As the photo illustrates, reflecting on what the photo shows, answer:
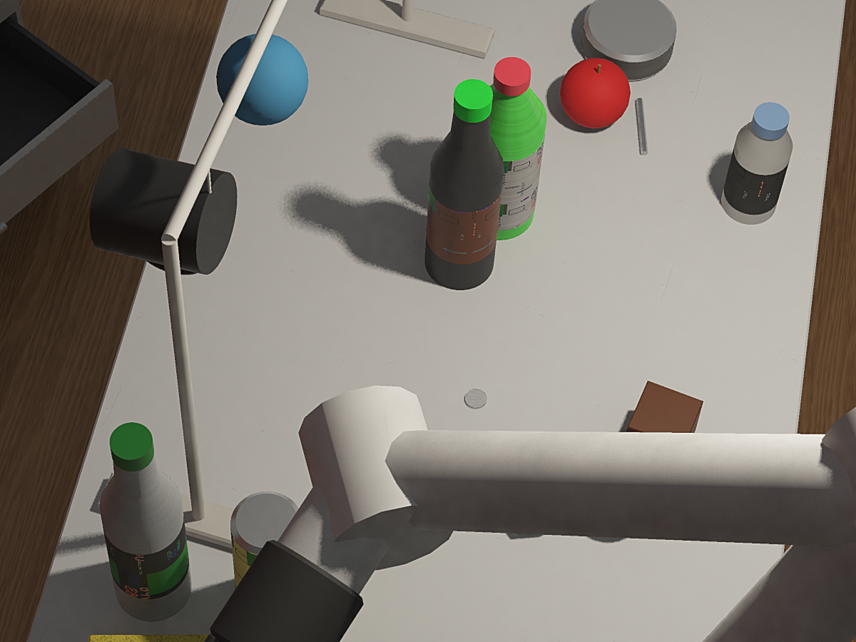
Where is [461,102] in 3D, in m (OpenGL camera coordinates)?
(0.026, 0.169, -1.726)

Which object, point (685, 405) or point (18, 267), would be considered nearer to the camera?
point (685, 405)

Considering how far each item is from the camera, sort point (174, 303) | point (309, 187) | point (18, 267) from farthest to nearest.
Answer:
point (18, 267) > point (309, 187) > point (174, 303)

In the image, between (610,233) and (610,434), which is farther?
(610,233)

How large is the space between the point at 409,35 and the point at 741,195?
350mm

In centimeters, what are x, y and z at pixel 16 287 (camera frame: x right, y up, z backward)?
(-54.9, 4.5, -297.2)

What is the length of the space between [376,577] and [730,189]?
47.2 cm

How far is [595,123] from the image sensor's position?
1981 millimetres

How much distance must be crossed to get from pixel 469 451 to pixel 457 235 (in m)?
0.482

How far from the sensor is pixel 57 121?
2.857 metres

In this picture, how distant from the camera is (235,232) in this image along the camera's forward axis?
1933 millimetres

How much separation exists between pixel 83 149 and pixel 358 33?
0.958 metres

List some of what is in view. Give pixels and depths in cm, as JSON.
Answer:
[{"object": "ball", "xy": [267, 81], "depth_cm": 154.9}, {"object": "bottle", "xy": [144, 529], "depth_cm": 161.0}]

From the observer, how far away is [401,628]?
5.698 ft

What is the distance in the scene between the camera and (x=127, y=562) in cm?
165.0

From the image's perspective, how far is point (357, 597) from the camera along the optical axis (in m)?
1.420

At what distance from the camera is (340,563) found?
4.634 feet

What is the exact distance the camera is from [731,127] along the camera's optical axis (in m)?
2.015
